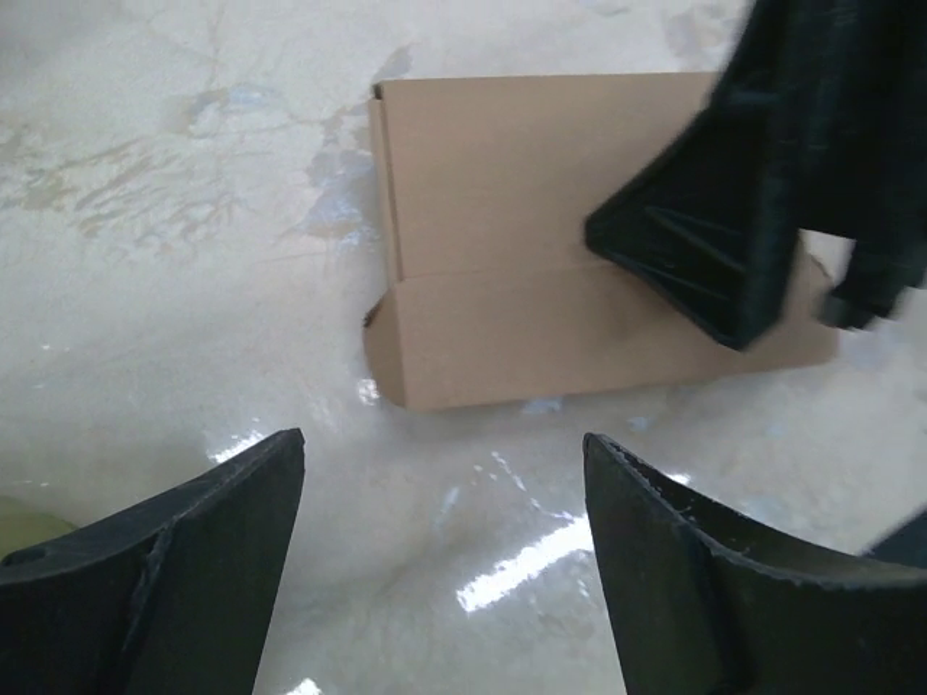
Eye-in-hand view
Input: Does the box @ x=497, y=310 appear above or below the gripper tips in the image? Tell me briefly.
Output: The box @ x=497, y=310 appears above the gripper tips in the image.
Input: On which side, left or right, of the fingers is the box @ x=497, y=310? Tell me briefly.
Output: Right, that's it.
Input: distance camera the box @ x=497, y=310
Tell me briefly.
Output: Roughly 21.3 centimetres from the viewpoint.
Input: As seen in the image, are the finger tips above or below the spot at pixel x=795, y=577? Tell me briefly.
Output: The finger tips appear above the spot at pixel x=795, y=577 in the image.
